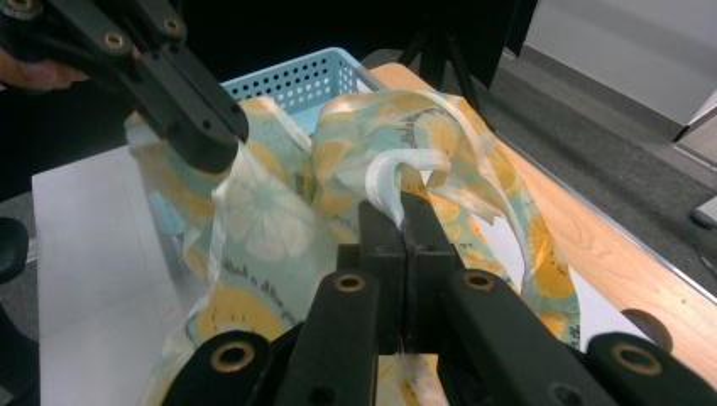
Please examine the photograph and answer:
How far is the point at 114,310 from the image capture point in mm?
375

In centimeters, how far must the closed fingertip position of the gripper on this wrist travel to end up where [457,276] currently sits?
4.1

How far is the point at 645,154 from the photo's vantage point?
135.3 cm

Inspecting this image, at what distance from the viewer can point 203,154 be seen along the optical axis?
0.11m

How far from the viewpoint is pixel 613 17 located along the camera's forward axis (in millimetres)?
1373

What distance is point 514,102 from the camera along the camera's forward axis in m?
1.58

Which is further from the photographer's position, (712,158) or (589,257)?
(712,158)

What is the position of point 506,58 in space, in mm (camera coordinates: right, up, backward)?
(729, 707, -1794)

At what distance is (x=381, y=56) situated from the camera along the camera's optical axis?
5.550 feet

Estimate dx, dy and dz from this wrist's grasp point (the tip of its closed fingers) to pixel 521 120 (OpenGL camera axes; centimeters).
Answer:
(66.4, 34.1, -139.3)

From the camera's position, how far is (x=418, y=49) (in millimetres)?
1457

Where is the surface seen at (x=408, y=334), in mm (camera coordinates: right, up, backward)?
(11, -28, -79)

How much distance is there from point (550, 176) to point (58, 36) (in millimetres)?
1417

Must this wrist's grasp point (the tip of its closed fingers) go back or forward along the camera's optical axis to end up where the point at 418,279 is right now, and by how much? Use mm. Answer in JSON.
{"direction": "back", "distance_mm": 35}

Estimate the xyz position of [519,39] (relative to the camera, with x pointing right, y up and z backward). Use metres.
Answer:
(0.773, 0.777, -1.744)

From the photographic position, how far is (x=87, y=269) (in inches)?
16.00

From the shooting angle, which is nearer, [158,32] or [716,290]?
[158,32]

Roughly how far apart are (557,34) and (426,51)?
589 millimetres

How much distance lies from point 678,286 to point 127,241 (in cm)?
61.5

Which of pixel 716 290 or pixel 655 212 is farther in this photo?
pixel 655 212

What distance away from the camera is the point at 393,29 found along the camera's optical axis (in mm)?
1546

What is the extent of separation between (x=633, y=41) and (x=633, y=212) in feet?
2.17

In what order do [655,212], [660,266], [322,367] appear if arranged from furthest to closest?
[655,212] → [660,266] → [322,367]

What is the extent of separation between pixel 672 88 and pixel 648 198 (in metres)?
0.44

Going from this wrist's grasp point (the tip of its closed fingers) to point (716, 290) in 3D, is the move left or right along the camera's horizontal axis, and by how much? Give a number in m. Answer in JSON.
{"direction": "right", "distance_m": 0.986}

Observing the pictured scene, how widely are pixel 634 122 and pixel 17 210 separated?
2.20m

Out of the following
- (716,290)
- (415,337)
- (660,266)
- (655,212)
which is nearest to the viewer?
(415,337)
